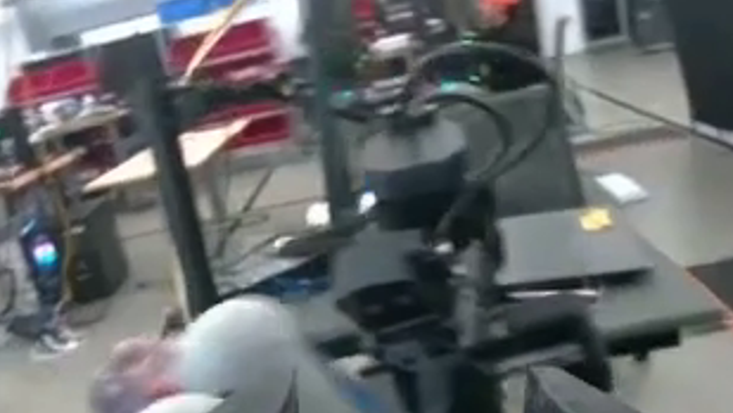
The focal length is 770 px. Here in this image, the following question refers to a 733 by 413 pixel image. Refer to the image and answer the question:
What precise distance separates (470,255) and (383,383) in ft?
0.305

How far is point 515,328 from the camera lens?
1.297 ft

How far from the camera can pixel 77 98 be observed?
17.581 feet

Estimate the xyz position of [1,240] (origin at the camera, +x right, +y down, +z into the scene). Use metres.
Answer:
(-2.409, 0.227, 4.968)

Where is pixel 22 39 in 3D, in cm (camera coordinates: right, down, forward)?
(-234.0, -113.2, 522.1)

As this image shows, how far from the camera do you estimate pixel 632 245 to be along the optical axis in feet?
4.413

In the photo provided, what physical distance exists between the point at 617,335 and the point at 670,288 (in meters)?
0.152

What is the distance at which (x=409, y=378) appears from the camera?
40.6cm

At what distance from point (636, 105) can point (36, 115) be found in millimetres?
4090

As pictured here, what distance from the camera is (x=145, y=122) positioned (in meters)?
1.114

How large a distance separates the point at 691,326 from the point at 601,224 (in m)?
0.411

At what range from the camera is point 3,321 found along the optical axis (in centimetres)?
450.8

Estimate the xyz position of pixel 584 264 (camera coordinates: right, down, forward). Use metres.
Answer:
(0.361, 0.098, 1.282)

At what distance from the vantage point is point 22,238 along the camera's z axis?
4.804 m

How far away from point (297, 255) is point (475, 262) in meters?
0.904

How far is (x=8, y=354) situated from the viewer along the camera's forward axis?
4209 millimetres

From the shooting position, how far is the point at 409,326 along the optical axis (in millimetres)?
417
